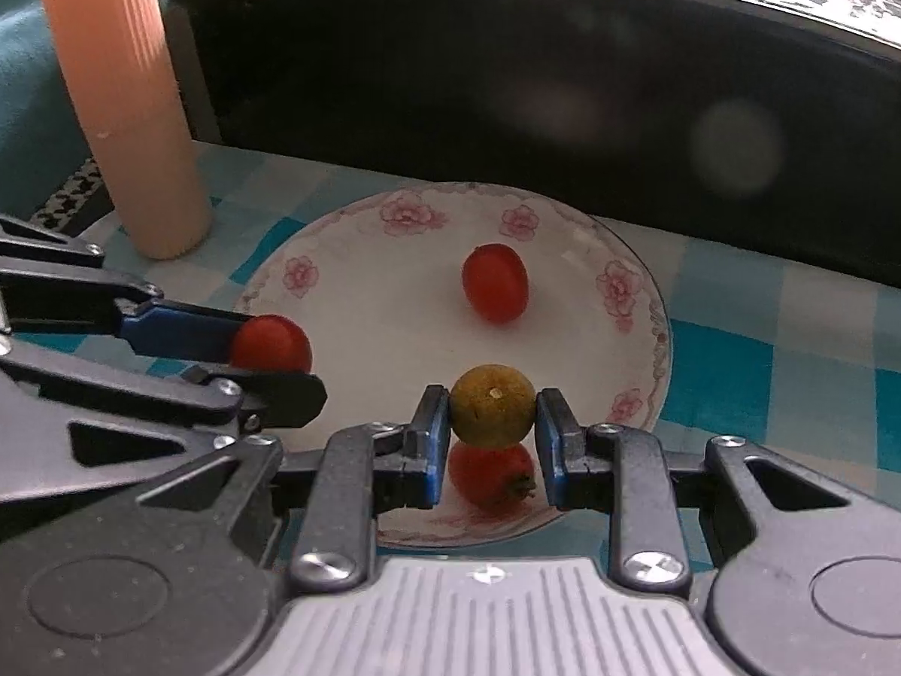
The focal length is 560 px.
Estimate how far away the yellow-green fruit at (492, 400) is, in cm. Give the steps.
Actual span: about 2.1 cm
Endpoints: (492, 364), (492, 448)
Apparent span = 448 - 364 = 84 px
Distance from the camera = focal length * actual span / apparent span = 560 * 2.1 / 84 = 14.0 cm
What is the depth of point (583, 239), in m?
0.247
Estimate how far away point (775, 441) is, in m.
0.196
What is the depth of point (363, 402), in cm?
21.5
